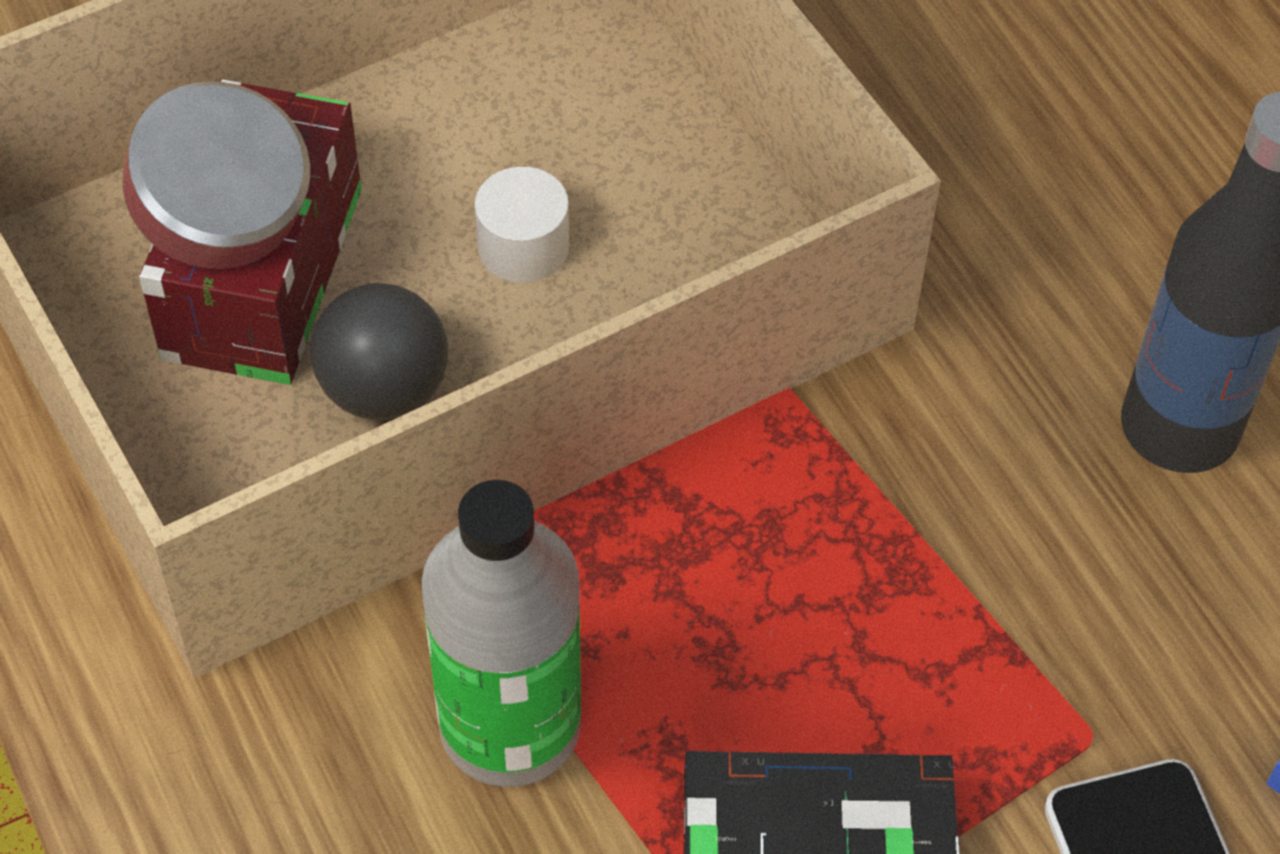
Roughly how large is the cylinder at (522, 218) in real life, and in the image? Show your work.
Actual span ≈ 5.8 cm
Edge pixels: (522, 167), (522, 282)
Span in pixels = 282 − 167 = 115 px
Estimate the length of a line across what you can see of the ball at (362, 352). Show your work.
Actual span ≈ 6.5 cm
Edge pixels: (311, 352), (447, 352)
Span in pixels = 447 − 311 = 136 px
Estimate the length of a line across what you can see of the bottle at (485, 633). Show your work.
Actual span ≈ 6.3 cm
Edge pixels: (427, 636), (579, 630)
Span in pixels = √((579 − 427)² + (636 − 630)²) = 152 px
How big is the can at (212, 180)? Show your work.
Actual span ≈ 8.8 cm
Edge pixels: (181, 260), (249, 89)
Span in pixels = √((249 − 181)² + (260 − 89)²) = 184 px
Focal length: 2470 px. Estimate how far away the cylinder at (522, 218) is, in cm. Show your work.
Depth = focal length × actual span / span in pixels = 2470 × 5.8 / 115 = 124.6 cm
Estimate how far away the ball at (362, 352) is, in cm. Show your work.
Depth = focal length × actual span / span in pixels = 2470 × 6.5 / 136 = 118.1 cm
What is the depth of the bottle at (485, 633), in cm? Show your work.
Depth = focal length × actual span / span in pixels = 2470 × 6.3 / 152 = 102.4 cm
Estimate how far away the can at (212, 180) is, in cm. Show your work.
Depth = focal length × actual span / span in pixels = 2470 × 8.8 / 184 = 118.1 cm
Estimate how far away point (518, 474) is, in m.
1.157
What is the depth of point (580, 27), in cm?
136.2
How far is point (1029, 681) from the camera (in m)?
1.144
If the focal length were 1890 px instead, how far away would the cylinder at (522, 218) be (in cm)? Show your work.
Depth = focal length × actual span / span in pixels = 1890 × 5.8 / 115 = 95.3 cm
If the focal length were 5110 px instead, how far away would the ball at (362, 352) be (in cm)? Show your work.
Depth = focal length × actual span / span in pixels = 5110 × 6.5 / 136 = 244.2 cm
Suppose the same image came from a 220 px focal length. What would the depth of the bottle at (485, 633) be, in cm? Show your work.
Depth = focal length × actual span / span in pixels = 220 × 6.3 / 152 = 9.1 cm
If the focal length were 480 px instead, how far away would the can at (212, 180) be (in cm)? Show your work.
Depth = focal length × actual span / span in pixels = 480 × 8.8 / 184 = 23.0 cm
